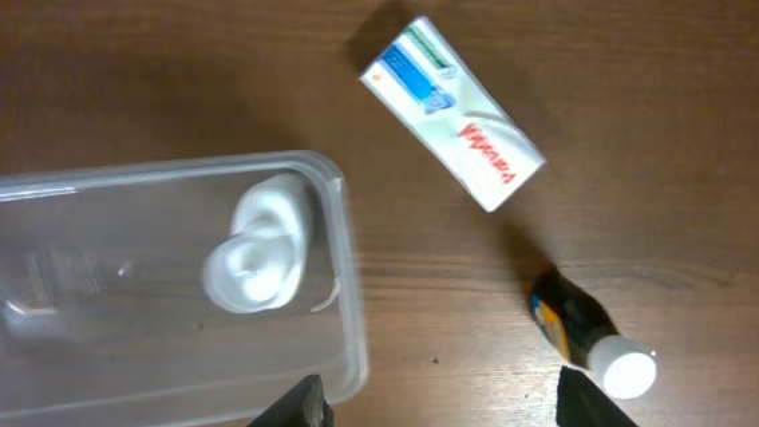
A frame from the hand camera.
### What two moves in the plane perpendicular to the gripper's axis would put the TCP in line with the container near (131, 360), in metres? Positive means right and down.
(-0.216, 0.141)

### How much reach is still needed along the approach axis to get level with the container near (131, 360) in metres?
0.177

